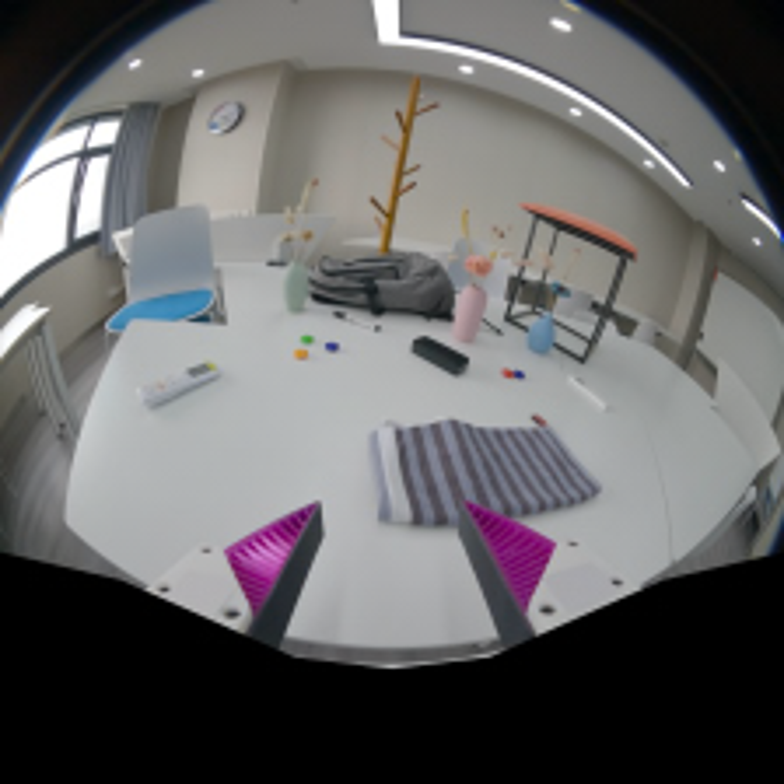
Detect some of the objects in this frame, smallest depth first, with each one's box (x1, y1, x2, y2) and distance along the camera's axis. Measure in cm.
1. striped cloth: [371, 420, 602, 525]; 39.1 cm
2. white remote control: [136, 364, 220, 406]; 39.5 cm
3. green vase: [284, 262, 308, 312]; 74.7 cm
4. pink vase: [452, 284, 486, 343]; 76.4 cm
5. blue vase: [528, 312, 553, 354]; 83.6 cm
6. gray backpack: [308, 252, 455, 318]; 84.9 cm
7. blue and white chair: [105, 206, 217, 336]; 98.1 cm
8. blue and white chair: [553, 287, 592, 322]; 227.1 cm

